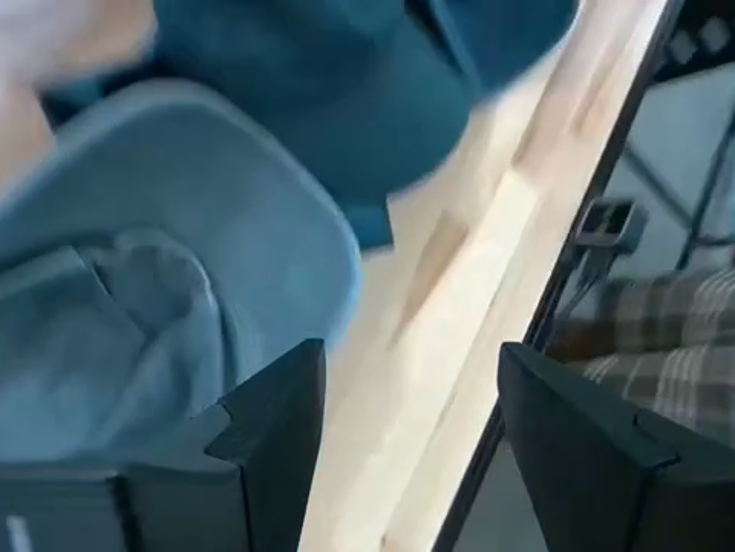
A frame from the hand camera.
Q1. Which is closer: the spot at <584, 178>, the spot at <303, 68>?
A1. Between the spot at <303, 68> and the spot at <584, 178>, the nearer to the camera turns out to be the spot at <303, 68>.

Q2. Seen from the camera, which is farther off, the spot at <522, 285> or the spot at <112, 266>?
A2. Between the spot at <522, 285> and the spot at <112, 266>, the more distant from the lens is the spot at <522, 285>.

Q3. So how far away from us is the spot at <138, 247> in this picture in m?
A3. The spot at <138, 247> is at a depth of 0.273 m.

Q4. From this vantage point, how far off is the spot at <323, 207> in m?
A4. The image puts the spot at <323, 207> at a depth of 0.281 m.

